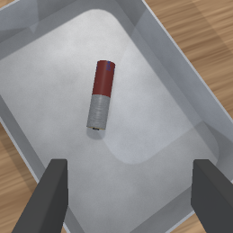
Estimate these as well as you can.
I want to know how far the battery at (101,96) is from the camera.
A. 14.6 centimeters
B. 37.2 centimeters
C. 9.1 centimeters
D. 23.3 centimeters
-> D
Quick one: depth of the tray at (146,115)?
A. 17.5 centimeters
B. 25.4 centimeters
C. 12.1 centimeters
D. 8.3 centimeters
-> B
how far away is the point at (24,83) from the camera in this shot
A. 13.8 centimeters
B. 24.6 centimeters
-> B
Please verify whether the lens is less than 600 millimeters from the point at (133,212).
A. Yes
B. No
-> A
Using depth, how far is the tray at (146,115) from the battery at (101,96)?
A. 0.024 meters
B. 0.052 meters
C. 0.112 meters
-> B
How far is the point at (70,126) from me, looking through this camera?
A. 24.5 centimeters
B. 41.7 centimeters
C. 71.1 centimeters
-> A
